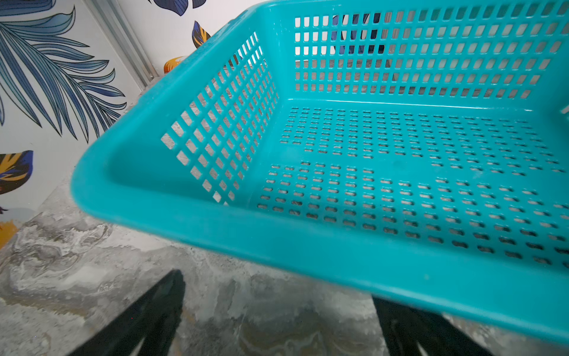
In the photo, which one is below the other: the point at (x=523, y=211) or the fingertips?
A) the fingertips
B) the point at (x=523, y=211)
A

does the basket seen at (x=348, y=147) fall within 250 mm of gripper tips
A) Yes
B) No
A

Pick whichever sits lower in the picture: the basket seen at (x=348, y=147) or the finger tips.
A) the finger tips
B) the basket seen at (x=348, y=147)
A

